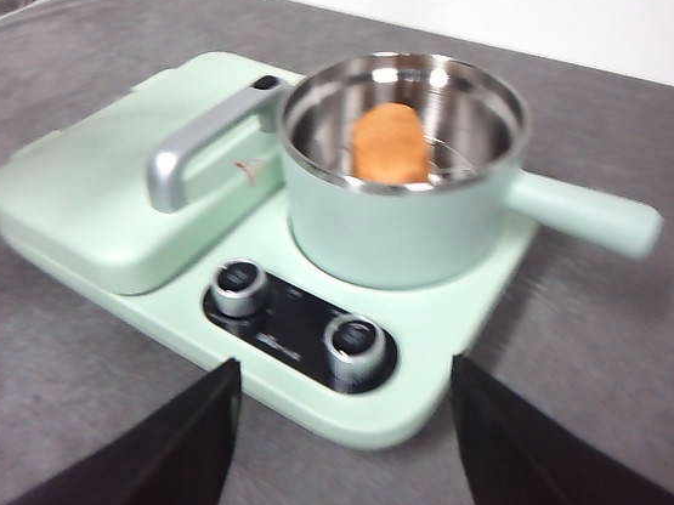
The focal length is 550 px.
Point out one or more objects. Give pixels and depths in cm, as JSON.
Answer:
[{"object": "potato", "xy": [389, 143], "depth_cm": 32.8}]

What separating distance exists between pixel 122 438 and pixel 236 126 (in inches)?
13.86

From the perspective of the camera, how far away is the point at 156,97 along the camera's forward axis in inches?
18.57

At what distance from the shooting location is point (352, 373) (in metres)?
0.30

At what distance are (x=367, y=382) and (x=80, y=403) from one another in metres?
0.20

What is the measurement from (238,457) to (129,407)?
3.26 inches

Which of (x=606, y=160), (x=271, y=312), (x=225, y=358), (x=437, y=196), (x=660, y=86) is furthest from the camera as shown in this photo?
(x=660, y=86)

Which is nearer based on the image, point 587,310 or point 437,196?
point 437,196

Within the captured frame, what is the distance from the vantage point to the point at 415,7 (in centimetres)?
74.2

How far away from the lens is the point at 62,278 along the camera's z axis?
39.3 centimetres

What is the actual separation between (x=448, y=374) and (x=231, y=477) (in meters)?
0.14

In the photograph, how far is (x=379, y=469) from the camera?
32.6 centimetres

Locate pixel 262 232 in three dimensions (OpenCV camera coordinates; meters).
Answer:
(-0.053, -0.014, 0.392)

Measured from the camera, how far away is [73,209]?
0.37 metres

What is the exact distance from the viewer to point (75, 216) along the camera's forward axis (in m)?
0.36

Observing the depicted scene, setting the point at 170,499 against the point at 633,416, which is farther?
the point at 633,416

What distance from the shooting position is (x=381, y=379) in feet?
1.00

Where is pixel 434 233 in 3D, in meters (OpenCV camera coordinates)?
(0.056, -0.011, 0.317)
